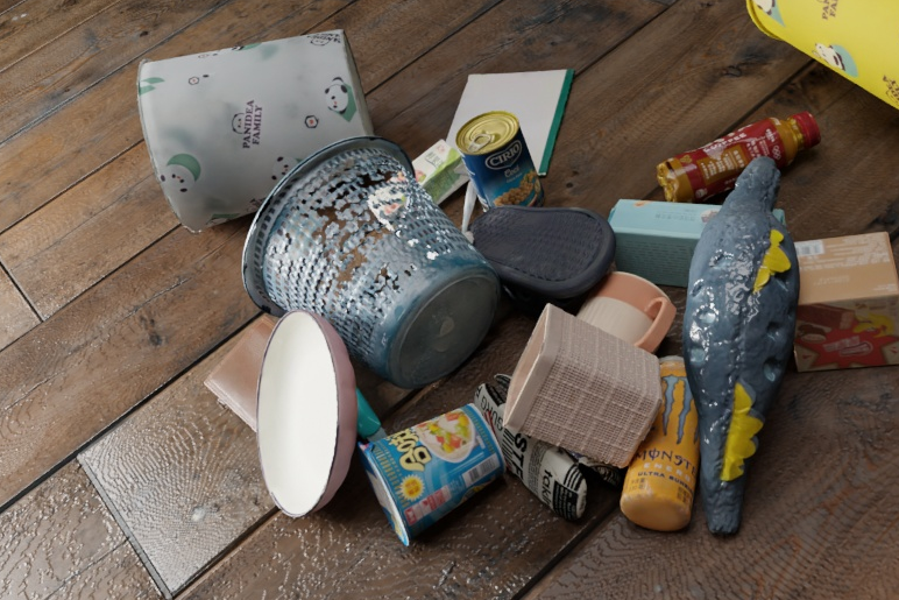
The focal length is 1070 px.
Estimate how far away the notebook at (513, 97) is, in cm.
137.0
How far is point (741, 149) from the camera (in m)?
1.13
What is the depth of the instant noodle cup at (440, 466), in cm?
95.5
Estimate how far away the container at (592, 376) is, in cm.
90.5
